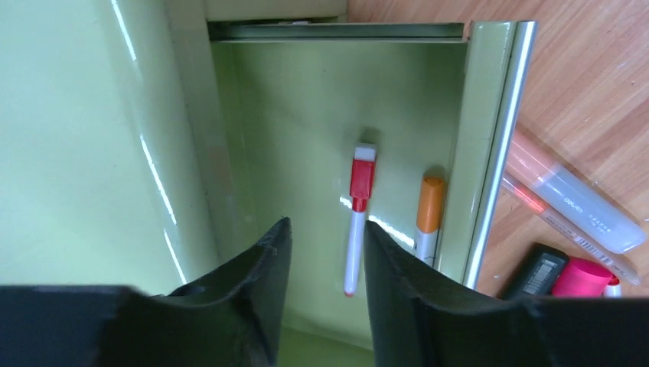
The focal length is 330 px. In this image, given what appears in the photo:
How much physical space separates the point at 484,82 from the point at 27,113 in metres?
0.152

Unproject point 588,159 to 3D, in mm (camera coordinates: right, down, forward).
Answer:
(168, -18, 213)

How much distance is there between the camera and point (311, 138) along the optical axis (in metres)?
0.195

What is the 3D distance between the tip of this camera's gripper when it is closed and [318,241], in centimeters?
8.4

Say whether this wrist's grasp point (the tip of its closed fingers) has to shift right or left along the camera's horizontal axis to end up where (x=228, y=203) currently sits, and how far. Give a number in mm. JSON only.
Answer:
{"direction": "left", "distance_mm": 43}

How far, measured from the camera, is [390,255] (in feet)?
0.329

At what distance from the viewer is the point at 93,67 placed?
0.098m

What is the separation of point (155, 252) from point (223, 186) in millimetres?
37

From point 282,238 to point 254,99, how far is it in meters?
0.100

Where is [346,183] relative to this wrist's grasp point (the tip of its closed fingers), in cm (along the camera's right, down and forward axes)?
(1.1, -2.0, 5.4)

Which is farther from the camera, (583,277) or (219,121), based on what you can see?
(583,277)

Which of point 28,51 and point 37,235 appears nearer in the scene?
point 28,51

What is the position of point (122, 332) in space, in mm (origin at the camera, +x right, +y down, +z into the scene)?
(-22, 15, 34)

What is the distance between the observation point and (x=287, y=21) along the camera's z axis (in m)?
0.173

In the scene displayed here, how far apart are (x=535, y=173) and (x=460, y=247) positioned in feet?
0.394

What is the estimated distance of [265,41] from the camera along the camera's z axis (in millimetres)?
129

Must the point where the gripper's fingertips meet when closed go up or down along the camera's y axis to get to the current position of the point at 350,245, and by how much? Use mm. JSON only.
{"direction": "down", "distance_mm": 21}

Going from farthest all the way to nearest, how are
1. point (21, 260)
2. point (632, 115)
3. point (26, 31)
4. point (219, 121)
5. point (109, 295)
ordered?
point (632, 115)
point (21, 260)
point (219, 121)
point (26, 31)
point (109, 295)

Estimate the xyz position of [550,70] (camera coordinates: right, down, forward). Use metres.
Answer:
(0.135, -0.071, 0.201)

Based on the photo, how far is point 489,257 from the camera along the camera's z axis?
0.894 feet

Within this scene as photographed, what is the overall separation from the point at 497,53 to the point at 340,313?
0.707 ft

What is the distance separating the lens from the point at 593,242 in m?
0.227

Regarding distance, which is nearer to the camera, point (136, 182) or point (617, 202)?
point (136, 182)

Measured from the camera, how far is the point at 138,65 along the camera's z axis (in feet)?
0.317

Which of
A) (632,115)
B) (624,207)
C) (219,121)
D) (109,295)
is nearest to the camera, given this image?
(109,295)

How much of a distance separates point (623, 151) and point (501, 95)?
6.36 inches

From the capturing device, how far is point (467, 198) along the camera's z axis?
12.2 centimetres
